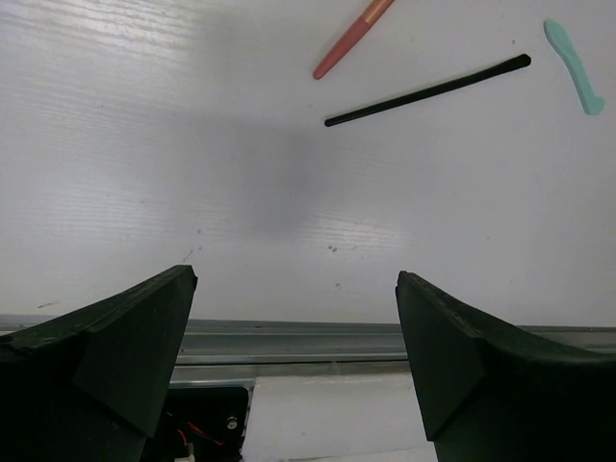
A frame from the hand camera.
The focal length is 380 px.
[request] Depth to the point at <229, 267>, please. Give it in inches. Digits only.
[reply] 13.0
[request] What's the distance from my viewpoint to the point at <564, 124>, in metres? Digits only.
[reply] 0.343
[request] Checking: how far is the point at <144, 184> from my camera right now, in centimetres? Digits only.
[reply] 28.3
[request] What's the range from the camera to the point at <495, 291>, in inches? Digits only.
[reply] 16.5
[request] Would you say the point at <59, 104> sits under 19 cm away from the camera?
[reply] No
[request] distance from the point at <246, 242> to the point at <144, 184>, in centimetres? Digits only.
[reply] 9.2
